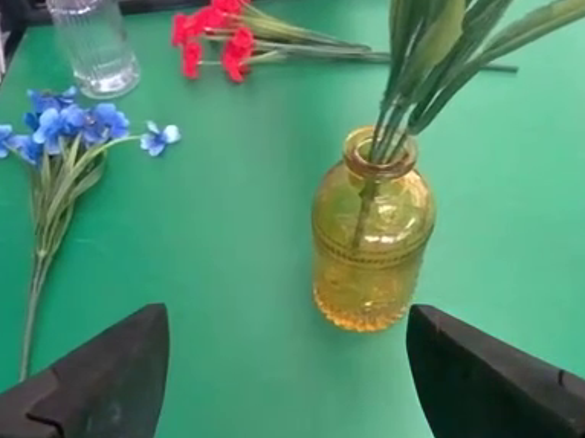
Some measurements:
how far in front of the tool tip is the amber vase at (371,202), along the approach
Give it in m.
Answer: 0.134 m
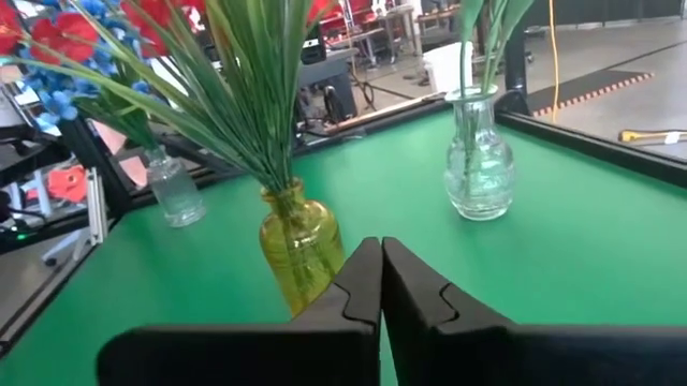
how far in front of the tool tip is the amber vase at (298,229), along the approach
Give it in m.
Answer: 0.145 m
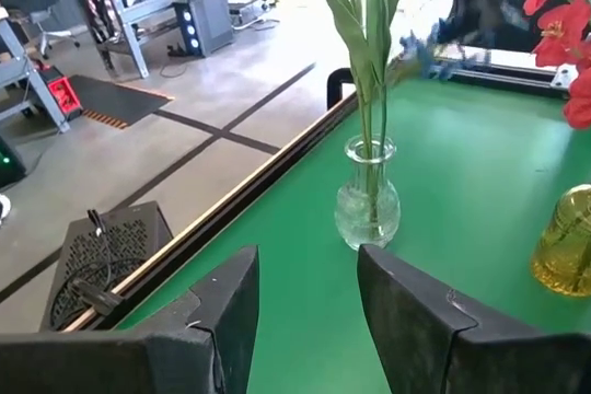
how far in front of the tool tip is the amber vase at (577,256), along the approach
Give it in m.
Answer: 0.192 m
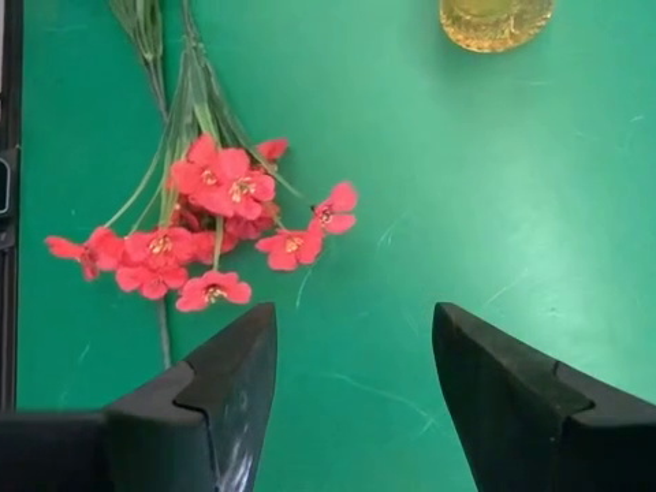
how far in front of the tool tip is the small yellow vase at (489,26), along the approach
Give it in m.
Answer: 0.164 m
